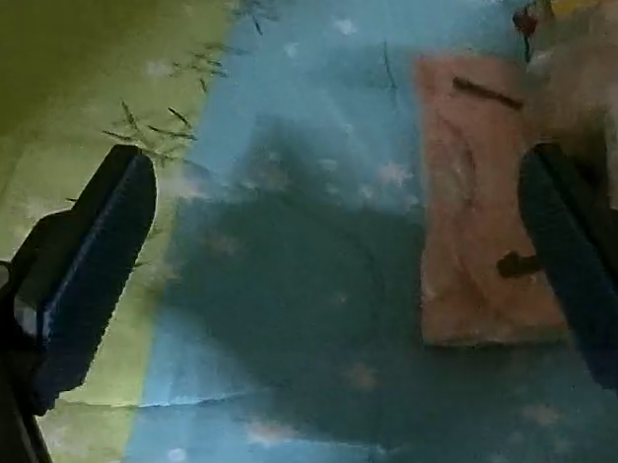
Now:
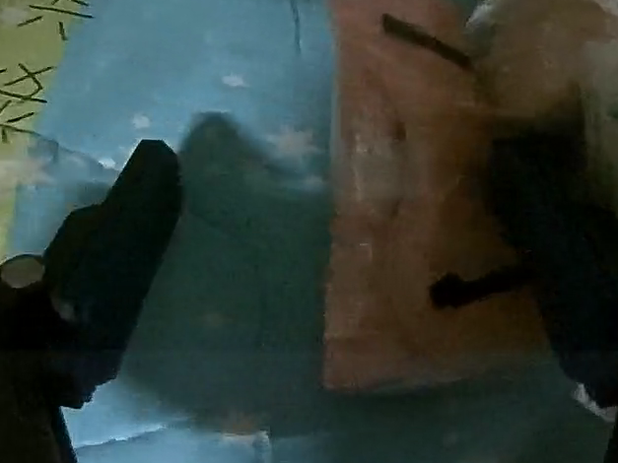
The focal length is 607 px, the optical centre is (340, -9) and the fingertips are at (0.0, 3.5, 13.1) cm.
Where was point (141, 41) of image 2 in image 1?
[270, 94]
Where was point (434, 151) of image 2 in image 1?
[496, 169]
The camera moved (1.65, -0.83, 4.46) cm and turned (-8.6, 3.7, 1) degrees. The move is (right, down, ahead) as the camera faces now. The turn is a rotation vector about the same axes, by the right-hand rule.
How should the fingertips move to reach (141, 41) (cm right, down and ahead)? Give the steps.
Same point in image 1: (270, 94)
Lens distortion: too large to triangulate
Depth by eye ≈ 15.2 cm
Right of the camera ≈ -5.2 cm
Down from the camera ≈ 1.3 cm
Offset = (right, down, depth) - fingertips = (-5.2, 1.3, 15.2) - (0.0, 3.5, 13.1) = (-5.2, -2.2, 2.1) cm
Would closing now pinch that exact spot? no
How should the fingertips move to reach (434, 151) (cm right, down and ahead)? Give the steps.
Same point in image 1: (496, 169)
Lens distortion: too large to triangulate
Depth by eye ≈ 11.6 cm
Right of the camera ≈ 1.9 cm
Down from the camera ≈ 3.2 cm
Offset = (right, down, depth) - fingertips = (1.9, 3.2, 11.6) - (0.0, 3.5, 13.1) = (1.9, -0.3, -1.5) cm
Would closing now pinch that exact spot? yes
